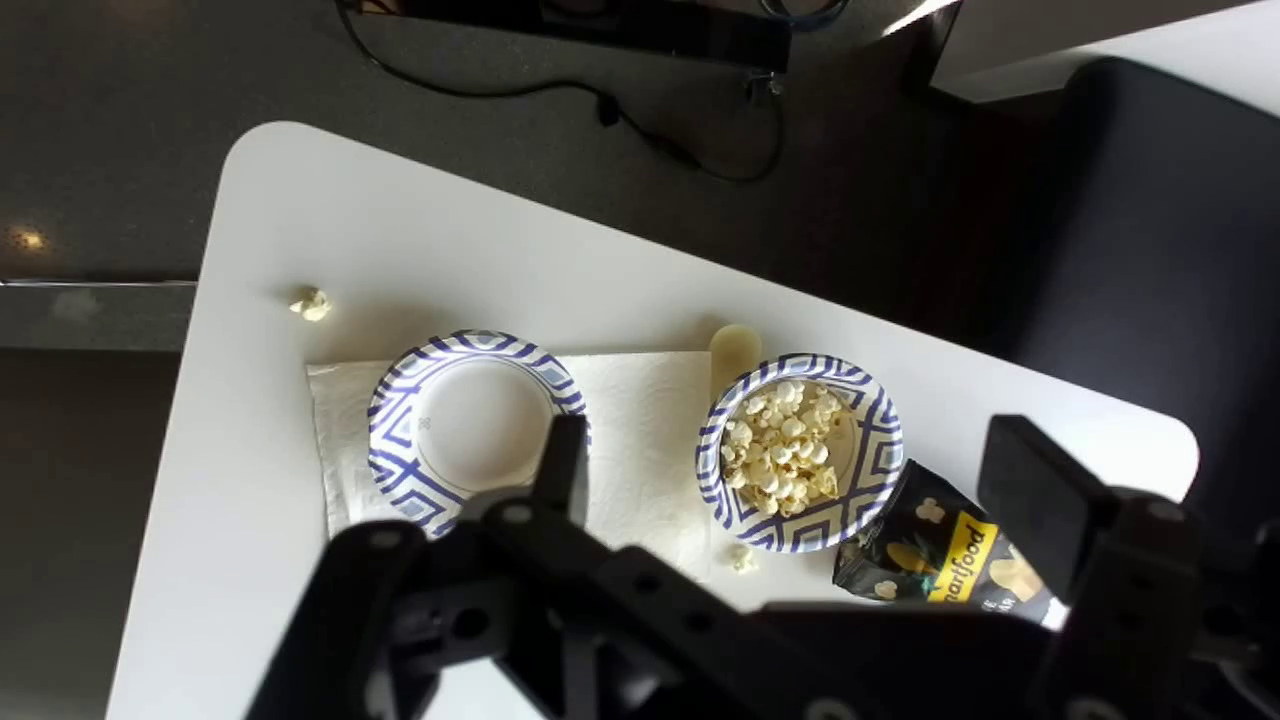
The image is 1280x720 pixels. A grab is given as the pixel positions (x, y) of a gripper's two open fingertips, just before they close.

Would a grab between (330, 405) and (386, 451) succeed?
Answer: No

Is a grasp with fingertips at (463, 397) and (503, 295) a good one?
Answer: Yes

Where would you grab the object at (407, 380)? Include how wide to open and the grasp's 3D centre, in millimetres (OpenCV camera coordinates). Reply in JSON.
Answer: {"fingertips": [[392, 342], [446, 391]], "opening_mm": 49, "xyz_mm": [-155, 3, 504]}

